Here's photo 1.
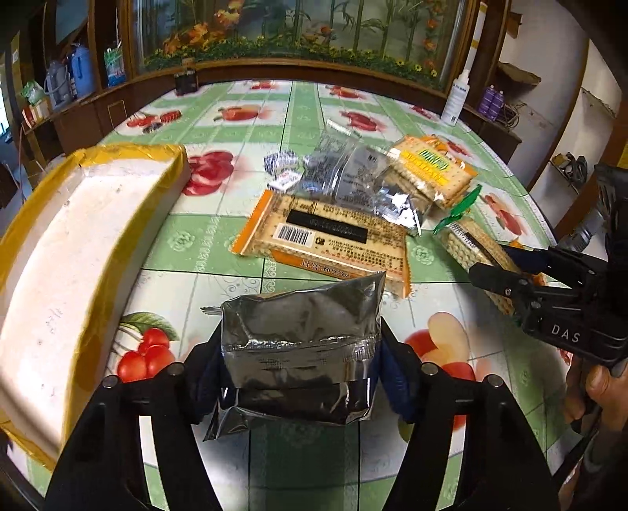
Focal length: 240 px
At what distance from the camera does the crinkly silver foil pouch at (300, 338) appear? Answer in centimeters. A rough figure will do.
9
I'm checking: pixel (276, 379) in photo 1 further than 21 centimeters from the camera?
No
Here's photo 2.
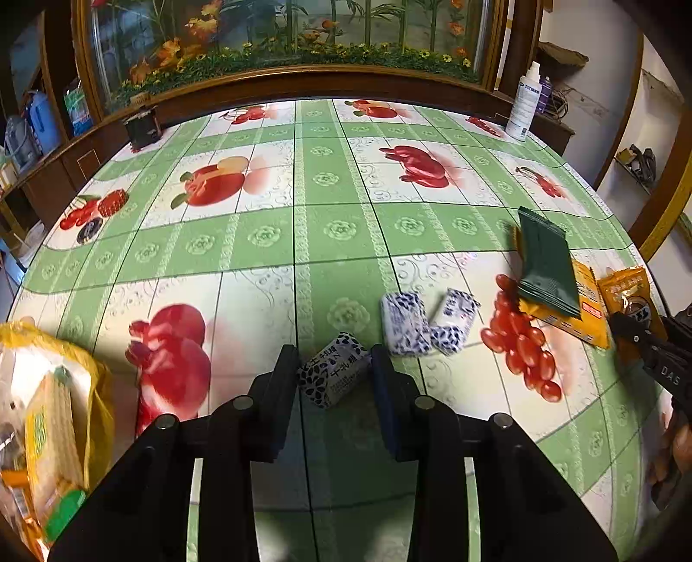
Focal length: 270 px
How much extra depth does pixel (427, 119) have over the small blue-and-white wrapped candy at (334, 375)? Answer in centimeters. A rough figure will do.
24
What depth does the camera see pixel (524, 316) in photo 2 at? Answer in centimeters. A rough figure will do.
14
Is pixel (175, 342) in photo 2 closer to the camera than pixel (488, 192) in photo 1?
Yes
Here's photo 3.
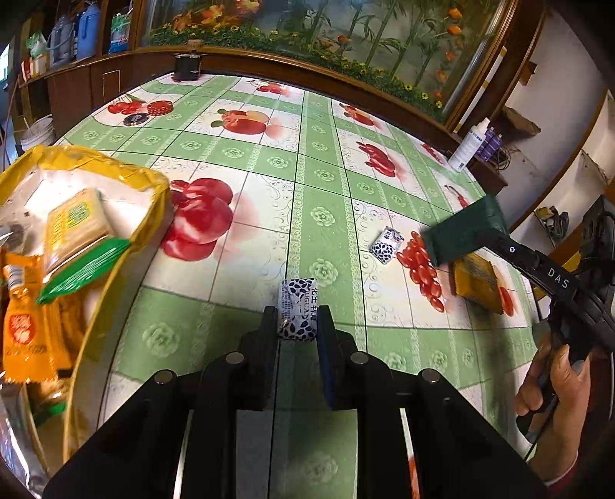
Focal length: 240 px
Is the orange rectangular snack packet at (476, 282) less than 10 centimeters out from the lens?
No
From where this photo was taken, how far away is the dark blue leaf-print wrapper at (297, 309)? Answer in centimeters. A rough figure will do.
12
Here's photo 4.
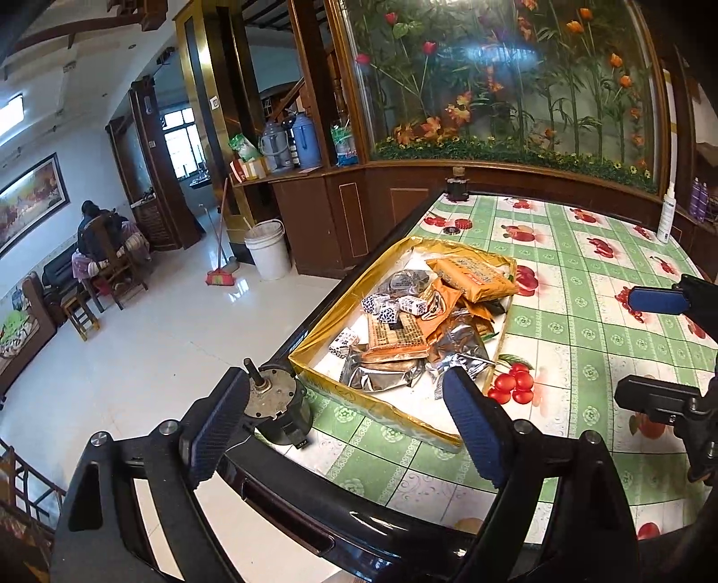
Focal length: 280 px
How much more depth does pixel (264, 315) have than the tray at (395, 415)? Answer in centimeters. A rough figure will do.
152
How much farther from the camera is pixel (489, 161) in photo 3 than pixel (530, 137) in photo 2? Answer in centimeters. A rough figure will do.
67
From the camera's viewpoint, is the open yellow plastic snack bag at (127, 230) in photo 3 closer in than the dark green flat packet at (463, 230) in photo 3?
Yes
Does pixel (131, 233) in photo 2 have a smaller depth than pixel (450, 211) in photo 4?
Yes
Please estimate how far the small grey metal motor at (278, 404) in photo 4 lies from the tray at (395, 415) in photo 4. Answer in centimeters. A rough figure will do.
10
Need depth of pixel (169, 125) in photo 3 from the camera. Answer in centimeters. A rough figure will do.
23
